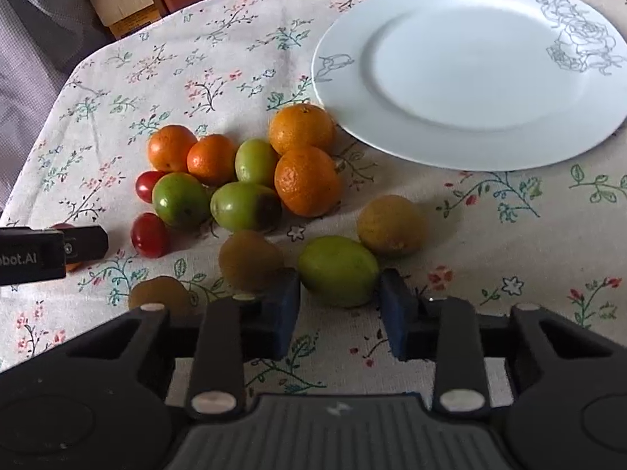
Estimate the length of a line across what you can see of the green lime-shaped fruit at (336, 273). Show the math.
Actual size ~ 2.7 cm
Endpoints: (326, 304), (349, 238)
Size in the image = sqrt((349 - 326)**2 + (304 - 238)**2) = 70 px
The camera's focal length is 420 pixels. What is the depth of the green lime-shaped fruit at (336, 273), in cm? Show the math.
Distance = focal length * actual size / size in the image = 420 * 2.7 / 70 = 16.2 cm
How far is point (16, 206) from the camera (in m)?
0.275
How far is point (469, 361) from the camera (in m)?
0.068
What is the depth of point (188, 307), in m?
0.176
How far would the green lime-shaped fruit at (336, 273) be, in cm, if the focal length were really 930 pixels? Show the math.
Distance = focal length * actual size / size in the image = 930 * 2.7 / 70 = 35.9 cm
